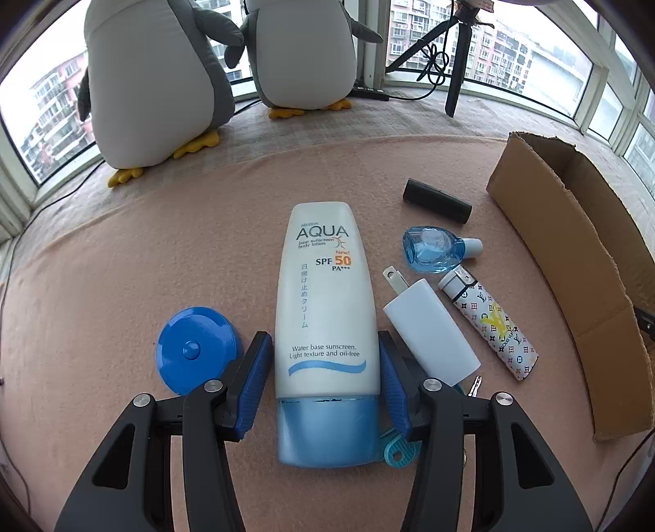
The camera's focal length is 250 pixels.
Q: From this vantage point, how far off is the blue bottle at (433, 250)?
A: The depth is 13.5 cm.
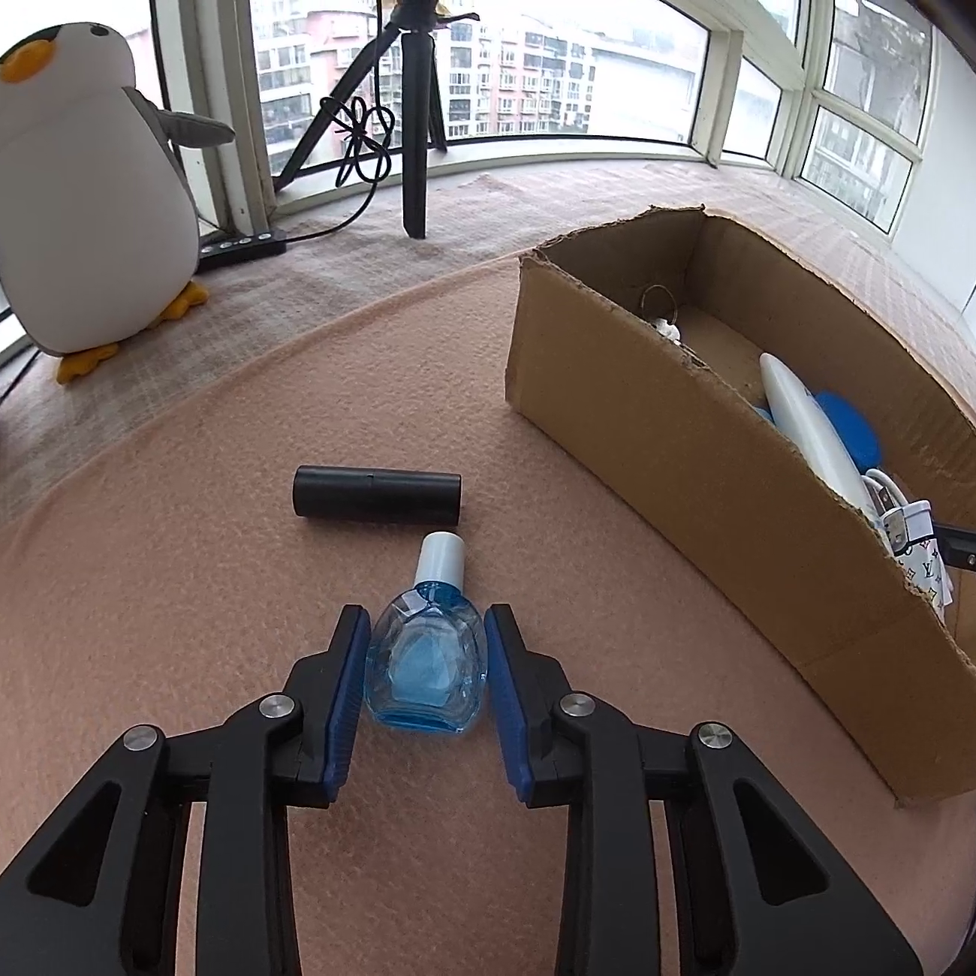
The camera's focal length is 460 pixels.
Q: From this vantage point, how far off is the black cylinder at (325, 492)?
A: The depth is 13.6 cm.
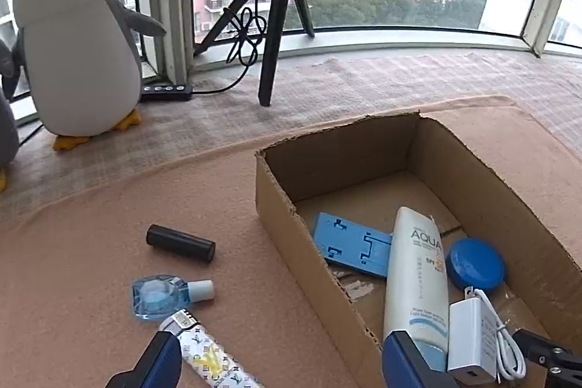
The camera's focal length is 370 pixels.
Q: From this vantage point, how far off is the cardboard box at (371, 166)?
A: The depth is 31.3 cm.
